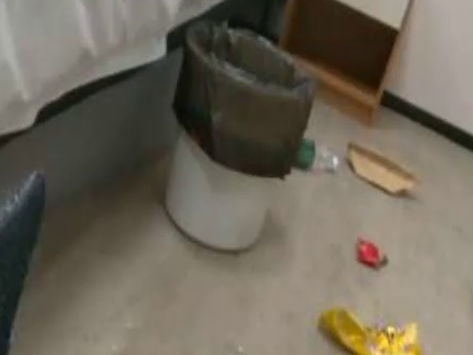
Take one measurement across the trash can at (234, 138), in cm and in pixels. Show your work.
Physical size ≈ 20.2 cm
Endpoints: (183, 130), (298, 150)
Size in pixels = √((298 − 183)² + (150 − 130)²) = 117 px
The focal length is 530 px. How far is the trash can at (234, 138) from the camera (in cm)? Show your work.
Depth = focal length × physical size ÷ size in pixels = 530 × 20.2 ÷ 117 = 91.5 cm
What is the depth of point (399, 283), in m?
1.105
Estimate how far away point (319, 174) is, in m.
1.389
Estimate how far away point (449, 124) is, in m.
2.007
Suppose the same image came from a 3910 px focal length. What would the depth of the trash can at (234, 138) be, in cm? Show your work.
Depth = focal length × physical size ÷ size in pixels = 3910 × 20.2 ÷ 117 = 675.1 cm
